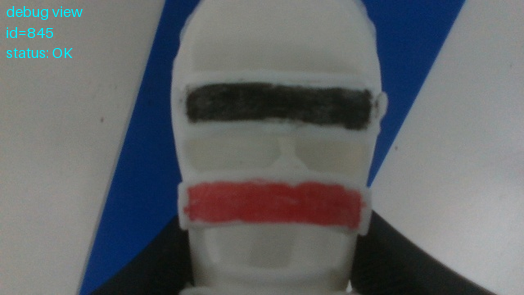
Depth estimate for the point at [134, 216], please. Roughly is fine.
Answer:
~147 mm
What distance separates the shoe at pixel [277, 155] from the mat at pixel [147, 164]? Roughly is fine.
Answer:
~73 mm
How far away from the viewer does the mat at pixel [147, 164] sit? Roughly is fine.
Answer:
~142 mm
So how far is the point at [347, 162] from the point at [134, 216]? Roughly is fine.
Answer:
~94 mm
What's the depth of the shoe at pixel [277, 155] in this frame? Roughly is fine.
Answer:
~86 mm
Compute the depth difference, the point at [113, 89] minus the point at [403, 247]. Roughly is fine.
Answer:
~46 mm
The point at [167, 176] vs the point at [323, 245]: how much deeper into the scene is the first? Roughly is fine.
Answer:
~53 mm
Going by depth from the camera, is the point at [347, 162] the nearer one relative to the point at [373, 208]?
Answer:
yes
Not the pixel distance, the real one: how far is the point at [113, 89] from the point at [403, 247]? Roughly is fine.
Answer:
~111 mm
